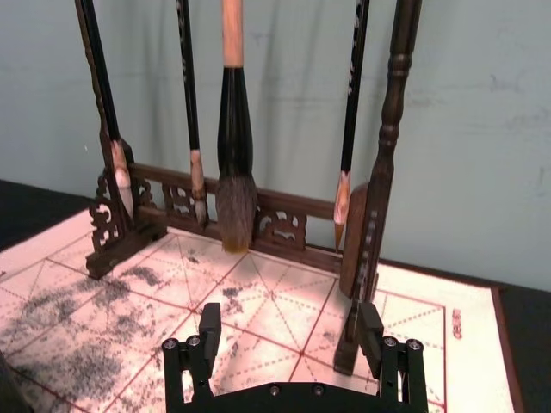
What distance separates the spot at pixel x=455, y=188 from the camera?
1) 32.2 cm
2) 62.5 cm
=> 1)
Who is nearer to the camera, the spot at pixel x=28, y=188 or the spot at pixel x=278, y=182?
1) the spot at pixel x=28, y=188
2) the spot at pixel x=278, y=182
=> 2)
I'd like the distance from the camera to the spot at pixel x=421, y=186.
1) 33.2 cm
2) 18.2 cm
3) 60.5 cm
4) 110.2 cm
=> 1)
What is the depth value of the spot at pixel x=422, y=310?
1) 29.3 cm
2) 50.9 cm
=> 1)
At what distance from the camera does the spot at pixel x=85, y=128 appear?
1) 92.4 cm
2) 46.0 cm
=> 2)
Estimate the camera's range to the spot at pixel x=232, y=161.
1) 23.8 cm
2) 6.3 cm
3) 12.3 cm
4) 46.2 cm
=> 1)
